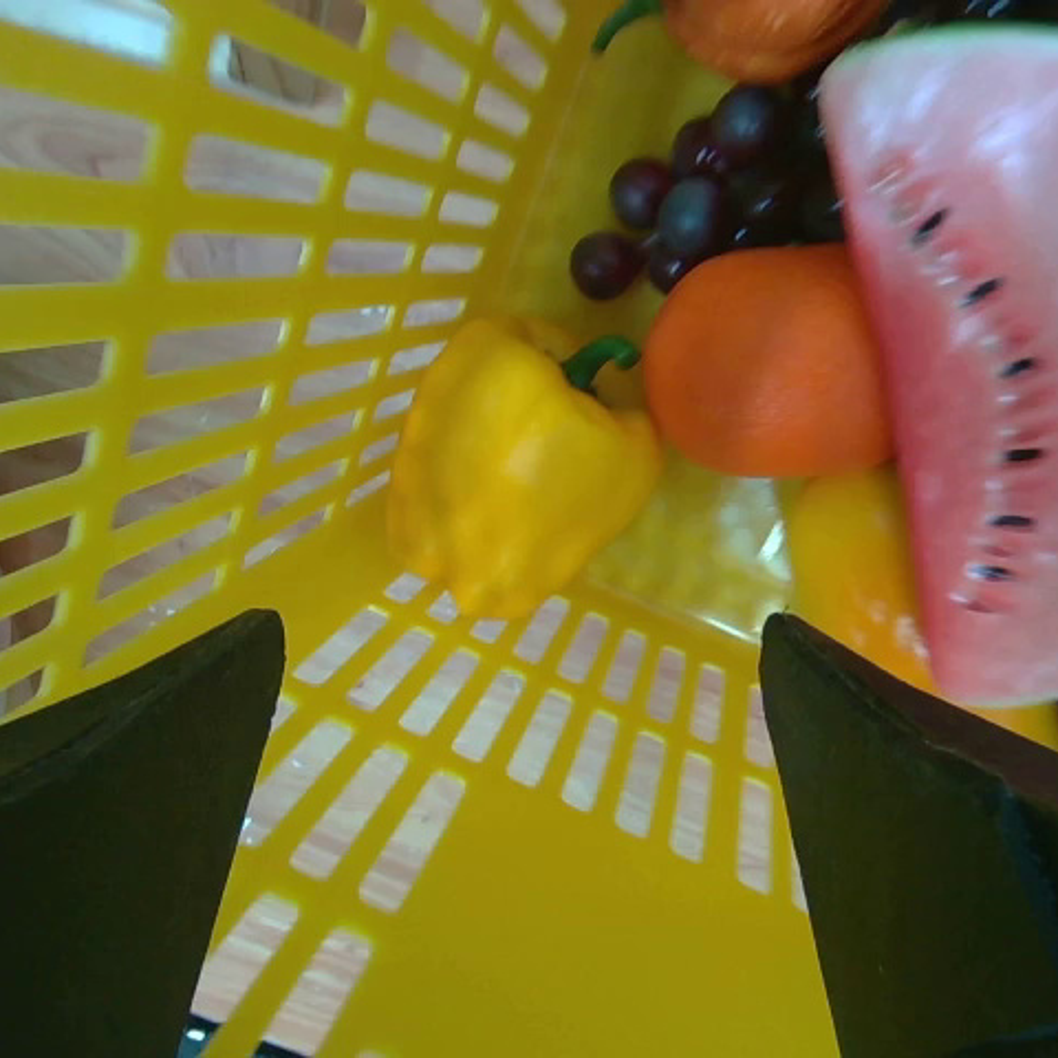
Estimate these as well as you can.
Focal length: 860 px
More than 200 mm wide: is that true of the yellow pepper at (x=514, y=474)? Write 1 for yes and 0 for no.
0
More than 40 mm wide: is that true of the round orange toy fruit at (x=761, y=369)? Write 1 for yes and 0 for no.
1
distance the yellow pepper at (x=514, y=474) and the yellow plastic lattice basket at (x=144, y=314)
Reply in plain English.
It's about 108 mm.
